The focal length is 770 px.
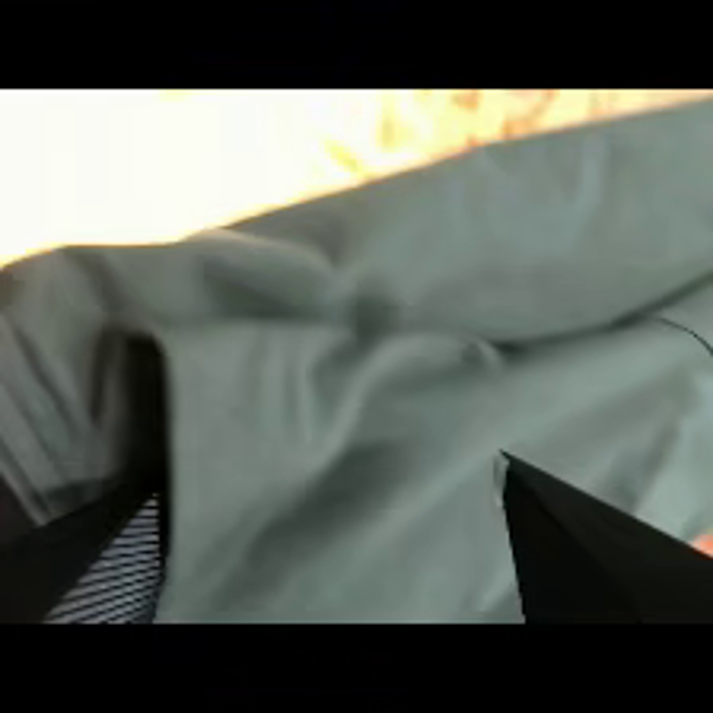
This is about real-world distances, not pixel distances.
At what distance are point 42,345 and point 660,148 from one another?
0.672 ft

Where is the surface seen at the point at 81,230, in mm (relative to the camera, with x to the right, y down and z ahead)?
(-58, -32, 175)

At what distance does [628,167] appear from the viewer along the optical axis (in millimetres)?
248

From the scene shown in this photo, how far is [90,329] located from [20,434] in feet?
0.08

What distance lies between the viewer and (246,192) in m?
0.19

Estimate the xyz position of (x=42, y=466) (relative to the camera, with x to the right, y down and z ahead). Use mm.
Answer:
(-59, 20, 157)

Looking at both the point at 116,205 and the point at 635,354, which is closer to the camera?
the point at 116,205

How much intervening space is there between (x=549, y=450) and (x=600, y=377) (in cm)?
3.1

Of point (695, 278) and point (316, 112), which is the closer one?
point (316, 112)

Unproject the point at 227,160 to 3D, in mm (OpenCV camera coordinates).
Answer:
(-26, -51, 186)

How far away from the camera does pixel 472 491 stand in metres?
0.21

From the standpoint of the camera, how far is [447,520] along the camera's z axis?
20.9 cm

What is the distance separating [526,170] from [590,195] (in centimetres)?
2.8

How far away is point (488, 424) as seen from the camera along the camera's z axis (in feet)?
0.70

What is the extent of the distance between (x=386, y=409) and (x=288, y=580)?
0.05 m

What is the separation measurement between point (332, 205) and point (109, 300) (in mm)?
66

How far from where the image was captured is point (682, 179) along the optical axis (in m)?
0.26

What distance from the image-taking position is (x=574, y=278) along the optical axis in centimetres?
24.1

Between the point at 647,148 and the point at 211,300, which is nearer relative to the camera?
the point at 211,300

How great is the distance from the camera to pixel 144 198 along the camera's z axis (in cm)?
18.0

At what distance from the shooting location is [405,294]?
0.20m
